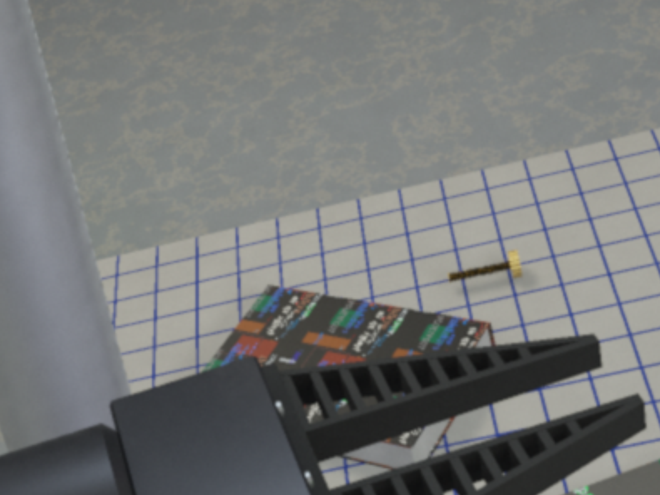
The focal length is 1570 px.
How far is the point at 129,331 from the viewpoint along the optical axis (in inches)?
44.80

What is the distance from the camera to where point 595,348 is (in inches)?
19.28

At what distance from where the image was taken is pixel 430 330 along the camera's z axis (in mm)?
1024

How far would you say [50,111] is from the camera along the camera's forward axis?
0.59 metres

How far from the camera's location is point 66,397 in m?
0.66

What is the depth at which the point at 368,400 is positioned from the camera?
98.5 cm

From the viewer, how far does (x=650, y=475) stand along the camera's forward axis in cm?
90.1

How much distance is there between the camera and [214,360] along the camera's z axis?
3.446 ft
